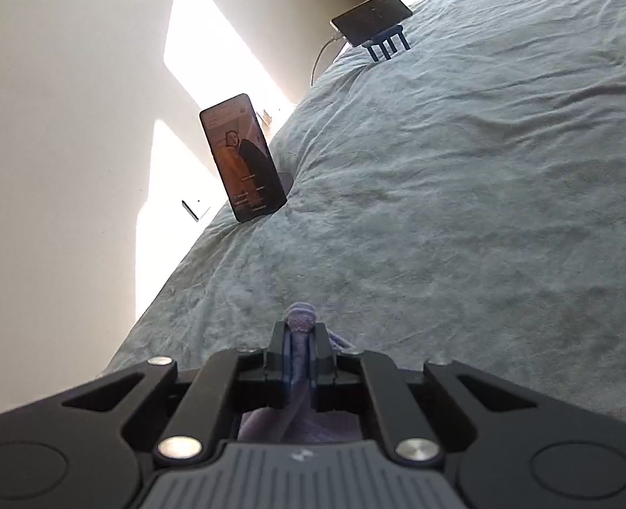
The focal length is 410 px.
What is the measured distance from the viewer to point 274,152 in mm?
664

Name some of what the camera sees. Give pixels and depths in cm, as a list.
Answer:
- phone (247, 155): 52.7 cm

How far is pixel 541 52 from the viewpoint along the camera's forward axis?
41.7 cm

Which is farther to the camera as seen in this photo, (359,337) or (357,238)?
(357,238)

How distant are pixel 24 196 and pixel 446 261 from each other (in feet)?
3.388

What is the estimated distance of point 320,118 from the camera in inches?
25.50

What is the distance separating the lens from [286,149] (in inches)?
25.18

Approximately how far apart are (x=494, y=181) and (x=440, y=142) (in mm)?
105

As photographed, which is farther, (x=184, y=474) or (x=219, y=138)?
(x=219, y=138)

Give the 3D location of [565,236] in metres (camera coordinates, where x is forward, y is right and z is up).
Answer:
(0.247, 0.179, 0.011)

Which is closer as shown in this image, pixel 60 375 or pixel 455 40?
pixel 455 40

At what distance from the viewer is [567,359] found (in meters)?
0.195

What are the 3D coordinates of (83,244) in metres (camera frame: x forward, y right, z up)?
(0.990, -0.628, 0.020)

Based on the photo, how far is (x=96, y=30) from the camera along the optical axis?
3.305ft

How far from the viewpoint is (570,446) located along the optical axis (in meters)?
0.051

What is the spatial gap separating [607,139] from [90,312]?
115.4 centimetres

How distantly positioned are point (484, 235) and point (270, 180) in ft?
1.025

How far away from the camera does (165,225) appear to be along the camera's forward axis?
3.913 ft
